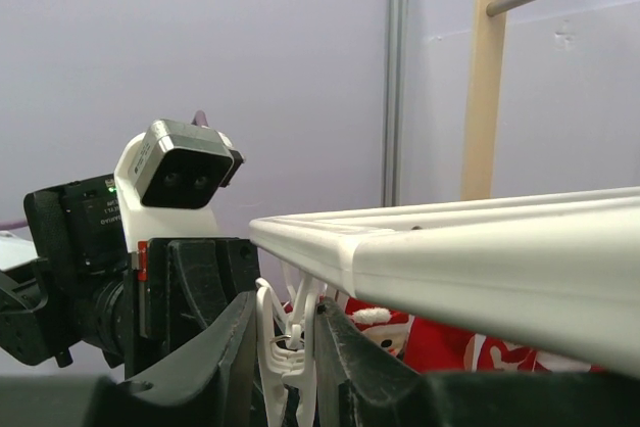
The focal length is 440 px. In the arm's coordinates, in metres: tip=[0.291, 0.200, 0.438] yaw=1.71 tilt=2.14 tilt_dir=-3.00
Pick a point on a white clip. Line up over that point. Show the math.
White clip: at (286, 367)
Where the gripper would land: (282, 304)
Gap right in the picture ≈ 0.002 m
Gap up in the picture ≈ -0.005 m
Picture right, in the arm's axes = (cos(yaw), sin(yaw)) = (cos(1.71), sin(1.71)) = (-0.139, 0.990)
Picture up, in the arm's axes = (-sin(yaw), cos(yaw)) = (-0.990, -0.139)
Move = gap right × picture right + gap up × picture up = 0.002 × (-0.139, 0.990) + (-0.005) × (-0.990, -0.139) = (0.005, 0.003) m
Goal = tip + move = (0.291, 0.200) + (0.005, 0.003) = (0.296, 0.203) m
Distance to move = √(0.005² + 0.003²) = 0.006 m
Lined up before moving (within 0.02 m)? 0.006 < 0.02, so yes
